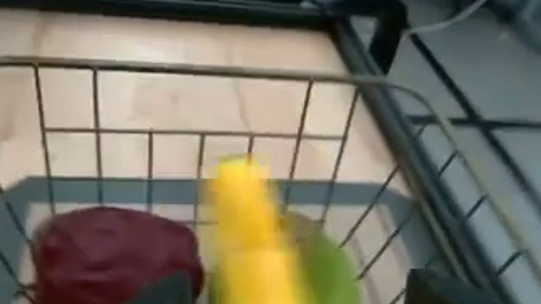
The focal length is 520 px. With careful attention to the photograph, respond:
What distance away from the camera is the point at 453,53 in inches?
105.59

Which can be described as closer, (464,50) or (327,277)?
(327,277)

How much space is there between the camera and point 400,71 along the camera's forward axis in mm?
2433

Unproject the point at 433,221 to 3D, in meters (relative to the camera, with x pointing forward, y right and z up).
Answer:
(0.372, 0.115, -0.050)

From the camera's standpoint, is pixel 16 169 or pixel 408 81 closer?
pixel 16 169

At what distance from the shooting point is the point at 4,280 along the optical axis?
27.6 centimetres

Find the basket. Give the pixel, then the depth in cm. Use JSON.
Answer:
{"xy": [147, 69], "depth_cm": 24.0}

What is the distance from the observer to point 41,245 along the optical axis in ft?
0.770

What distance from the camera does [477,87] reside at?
2450 mm

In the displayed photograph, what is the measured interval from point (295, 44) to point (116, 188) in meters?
0.283

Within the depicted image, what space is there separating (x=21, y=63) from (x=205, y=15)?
352 millimetres

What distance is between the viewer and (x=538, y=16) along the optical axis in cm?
331.7

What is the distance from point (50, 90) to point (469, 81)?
234.4 cm

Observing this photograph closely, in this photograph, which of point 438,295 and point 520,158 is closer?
point 438,295

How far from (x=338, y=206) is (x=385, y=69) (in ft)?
1.001

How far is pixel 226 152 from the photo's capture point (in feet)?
1.313

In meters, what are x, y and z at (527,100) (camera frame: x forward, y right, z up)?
(2.440, 1.160, 0.227)

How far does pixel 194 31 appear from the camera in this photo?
21.40 inches
